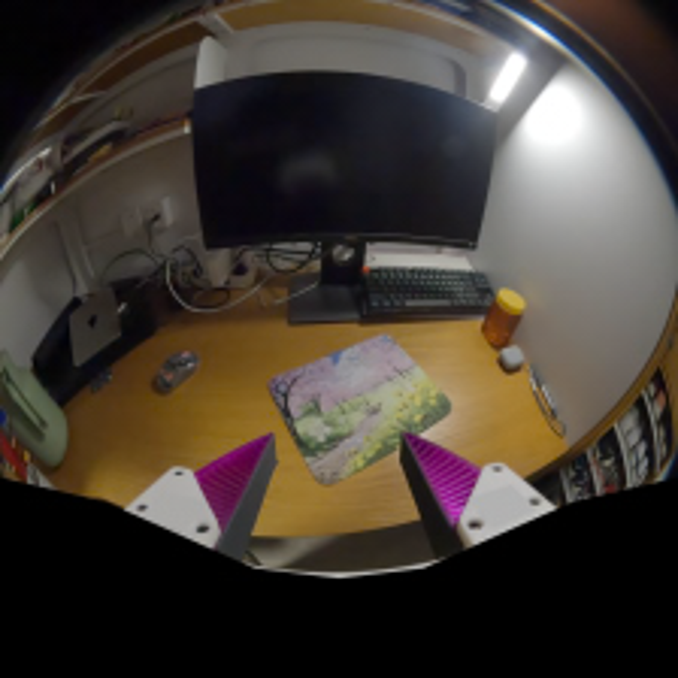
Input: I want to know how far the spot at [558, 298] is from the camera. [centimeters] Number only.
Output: 39.9
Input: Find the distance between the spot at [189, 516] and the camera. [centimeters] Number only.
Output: 6.6
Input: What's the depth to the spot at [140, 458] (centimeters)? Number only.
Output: 31.7
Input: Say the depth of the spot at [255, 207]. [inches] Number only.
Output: 15.8
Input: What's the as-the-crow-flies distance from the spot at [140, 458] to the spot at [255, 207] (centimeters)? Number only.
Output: 48.3
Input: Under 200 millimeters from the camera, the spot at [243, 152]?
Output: nope
